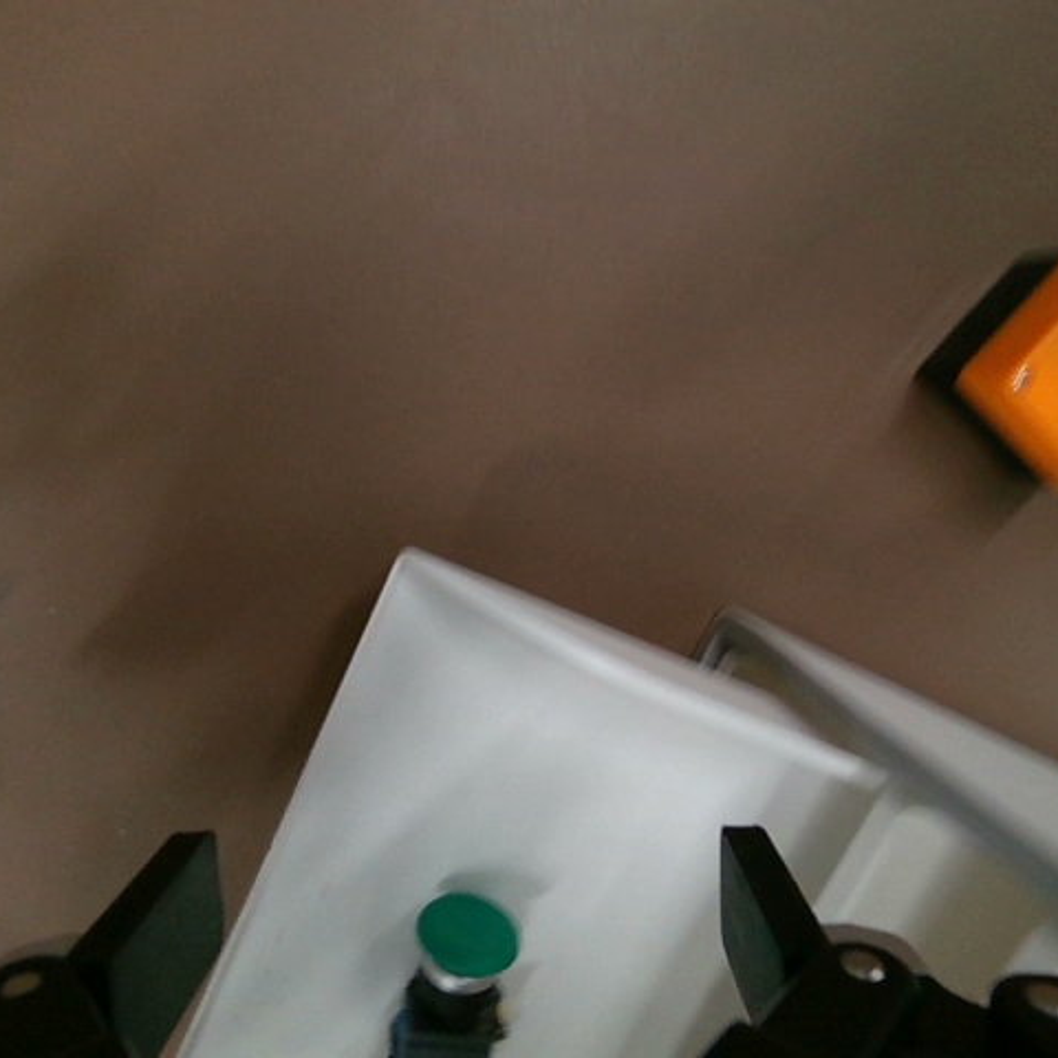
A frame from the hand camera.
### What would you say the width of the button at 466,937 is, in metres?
Around 0.04 m

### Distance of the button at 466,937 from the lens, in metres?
Around 0.30 m

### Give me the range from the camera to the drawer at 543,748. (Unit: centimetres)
Around 32 cm

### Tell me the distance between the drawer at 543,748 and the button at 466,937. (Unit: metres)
Around 0.07 m

